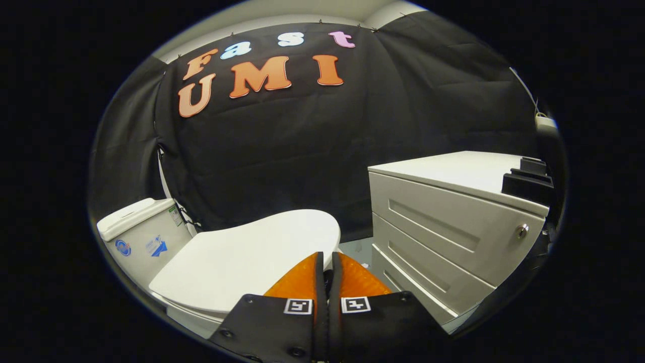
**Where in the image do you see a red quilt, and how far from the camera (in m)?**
not found

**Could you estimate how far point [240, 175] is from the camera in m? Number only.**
0.943

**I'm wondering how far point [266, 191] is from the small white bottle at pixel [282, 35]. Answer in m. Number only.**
not in frame

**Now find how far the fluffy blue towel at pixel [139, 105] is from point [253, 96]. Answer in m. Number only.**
not in frame

